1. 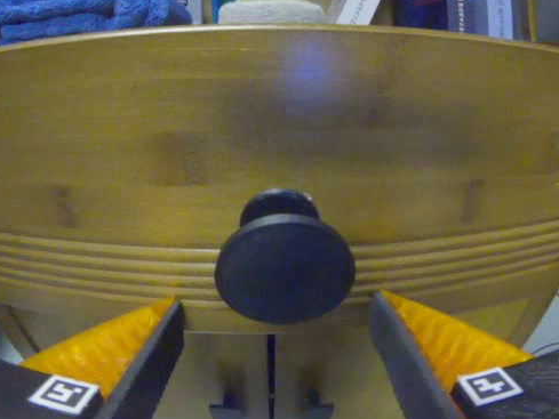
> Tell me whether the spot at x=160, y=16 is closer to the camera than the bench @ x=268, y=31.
no
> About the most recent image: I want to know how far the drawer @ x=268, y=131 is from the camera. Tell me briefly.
From the lens, the drawer @ x=268, y=131 is about 11.5 centimeters away.
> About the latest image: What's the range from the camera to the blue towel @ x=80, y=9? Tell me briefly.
The scene depth at the blue towel @ x=80, y=9 is 21.7 centimeters.
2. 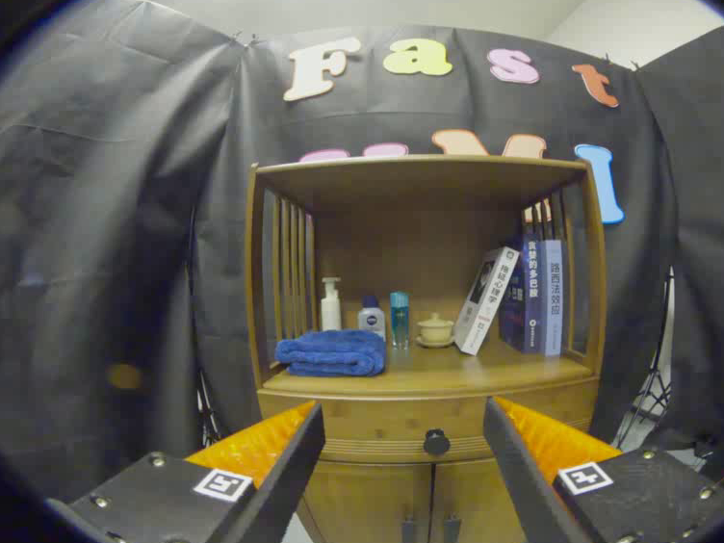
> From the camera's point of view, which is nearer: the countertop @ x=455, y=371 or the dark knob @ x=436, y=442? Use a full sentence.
Of the countertop @ x=455, y=371 and the dark knob @ x=436, y=442, the lower depth value goes to the dark knob.
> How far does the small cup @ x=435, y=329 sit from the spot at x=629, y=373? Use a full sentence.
The direct distance between the spot at x=629, y=373 and the small cup @ x=435, y=329 works out to 86.5 centimeters.
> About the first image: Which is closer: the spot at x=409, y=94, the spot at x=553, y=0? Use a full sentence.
Between the spot at x=553, y=0 and the spot at x=409, y=94, the nearer to the camera turns out to be the spot at x=409, y=94.
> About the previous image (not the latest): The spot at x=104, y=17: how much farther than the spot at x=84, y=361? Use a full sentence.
Compared with the spot at x=84, y=361, the spot at x=104, y=17 is farther from the lens by 13.5 centimeters.
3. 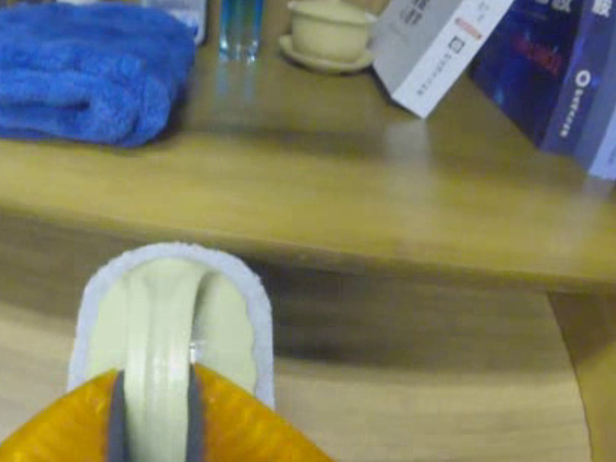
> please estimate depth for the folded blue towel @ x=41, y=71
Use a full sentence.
The estimated depth of the folded blue towel @ x=41, y=71 from the camera is 21.5 centimeters.
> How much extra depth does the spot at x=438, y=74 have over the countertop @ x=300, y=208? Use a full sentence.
Measured from the camera, the spot at x=438, y=74 sits behind the countertop @ x=300, y=208 by 11.1 centimeters.
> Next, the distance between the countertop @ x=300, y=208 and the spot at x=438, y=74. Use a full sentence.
The distance separating the countertop @ x=300, y=208 and the spot at x=438, y=74 is roughly 19.5 centimeters.
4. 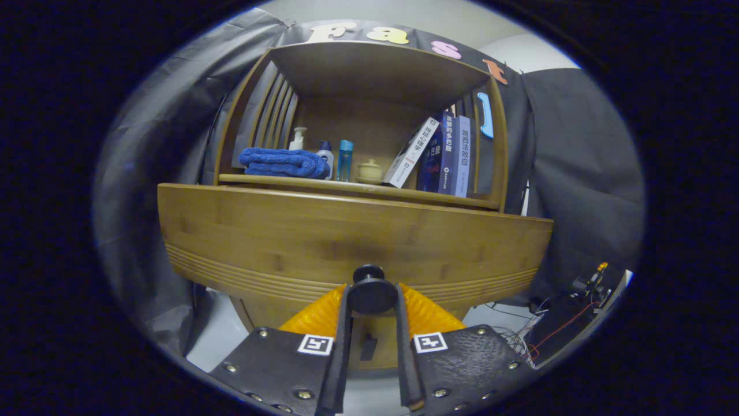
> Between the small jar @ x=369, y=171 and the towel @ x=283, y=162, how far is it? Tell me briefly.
The towel @ x=283, y=162 and the small jar @ x=369, y=171 are 26.8 centimeters apart.
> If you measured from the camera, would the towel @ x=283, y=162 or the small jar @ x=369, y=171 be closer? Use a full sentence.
Of the towel @ x=283, y=162 and the small jar @ x=369, y=171, nearest the camera position is the towel.
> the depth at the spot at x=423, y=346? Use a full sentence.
The estimated depth of the spot at x=423, y=346 from the camera is 6.1 centimeters.
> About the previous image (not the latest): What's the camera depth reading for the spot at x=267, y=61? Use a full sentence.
Relative to the camera, the spot at x=267, y=61 sits at a depth of 42.8 centimeters.
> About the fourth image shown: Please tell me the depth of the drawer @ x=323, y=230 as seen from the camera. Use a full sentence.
Looking through the camera, the drawer @ x=323, y=230 is about 14.7 centimeters away.
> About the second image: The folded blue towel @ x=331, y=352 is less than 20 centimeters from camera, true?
no
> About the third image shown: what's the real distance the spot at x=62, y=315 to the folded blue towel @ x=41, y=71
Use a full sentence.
The distance from the spot at x=62, y=315 to the folded blue towel @ x=41, y=71 is 17.7 centimeters.
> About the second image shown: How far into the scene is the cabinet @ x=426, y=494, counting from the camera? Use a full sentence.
Along the camera's viewing axis, the cabinet @ x=426, y=494 is 39.1 centimeters out.
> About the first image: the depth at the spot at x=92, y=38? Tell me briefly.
The spot at x=92, y=38 is at a depth of 9.6 centimeters.
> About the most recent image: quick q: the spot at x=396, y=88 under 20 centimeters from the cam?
no
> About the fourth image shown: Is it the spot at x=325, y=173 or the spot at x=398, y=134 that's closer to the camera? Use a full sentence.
Weighing the spot at x=325, y=173 against the spot at x=398, y=134 for camera distance, the nearer is the spot at x=325, y=173.
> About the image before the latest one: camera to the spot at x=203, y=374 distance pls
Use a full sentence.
Measured from the camera, the spot at x=203, y=374 is 13.2 centimeters away.
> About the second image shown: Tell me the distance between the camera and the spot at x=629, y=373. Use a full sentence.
From where the picture was taken, the spot at x=629, y=373 is about 78.9 centimeters away.
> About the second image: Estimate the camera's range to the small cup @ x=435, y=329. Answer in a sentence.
The distance between the camera and the small cup @ x=435, y=329 comes out to 66.3 centimeters.
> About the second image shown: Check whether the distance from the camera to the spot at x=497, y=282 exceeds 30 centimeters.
yes
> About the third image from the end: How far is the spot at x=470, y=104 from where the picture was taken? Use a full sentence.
The distance between the lens and the spot at x=470, y=104 is 88.3 centimeters.
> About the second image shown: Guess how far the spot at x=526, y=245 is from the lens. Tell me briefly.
The spot at x=526, y=245 sits 56.3 centimeters from the camera.
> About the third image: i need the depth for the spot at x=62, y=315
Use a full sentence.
The spot at x=62, y=315 has a depth from the camera of 28.7 centimeters.
